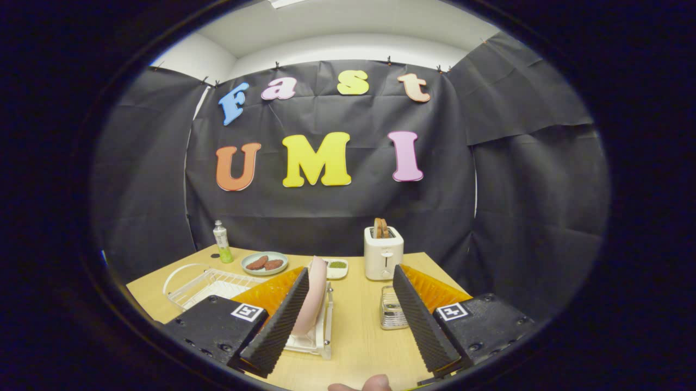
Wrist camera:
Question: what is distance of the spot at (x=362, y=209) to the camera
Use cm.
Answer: 87.0 centimeters.

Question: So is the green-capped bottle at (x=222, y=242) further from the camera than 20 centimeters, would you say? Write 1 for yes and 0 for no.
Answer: 1

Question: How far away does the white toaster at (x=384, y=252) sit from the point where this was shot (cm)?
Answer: It's roughly 51.8 centimeters from the lens.

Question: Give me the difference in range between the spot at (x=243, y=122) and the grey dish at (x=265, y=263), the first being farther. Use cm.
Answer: by 20.3 centimeters

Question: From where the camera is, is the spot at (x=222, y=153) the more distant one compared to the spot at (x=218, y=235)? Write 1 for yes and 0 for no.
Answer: 1

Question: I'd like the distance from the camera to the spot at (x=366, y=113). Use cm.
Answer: I'd estimate 89.1 centimeters.

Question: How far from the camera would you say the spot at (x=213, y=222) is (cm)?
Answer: It's 82.3 centimeters away.

